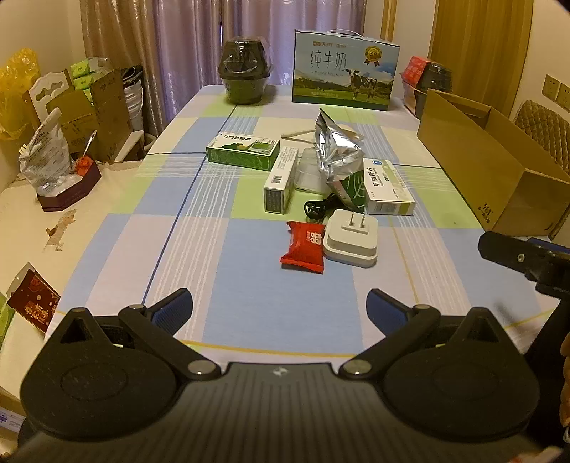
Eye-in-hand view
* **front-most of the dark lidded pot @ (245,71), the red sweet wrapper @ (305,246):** the red sweet wrapper
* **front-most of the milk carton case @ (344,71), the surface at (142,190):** the surface at (142,190)
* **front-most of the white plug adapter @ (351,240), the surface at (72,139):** the white plug adapter @ (351,240)
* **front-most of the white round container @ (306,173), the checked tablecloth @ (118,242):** the checked tablecloth
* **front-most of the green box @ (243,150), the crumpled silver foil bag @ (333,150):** the crumpled silver foil bag
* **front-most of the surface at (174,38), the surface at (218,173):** the surface at (218,173)
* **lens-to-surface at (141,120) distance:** 140.2 cm
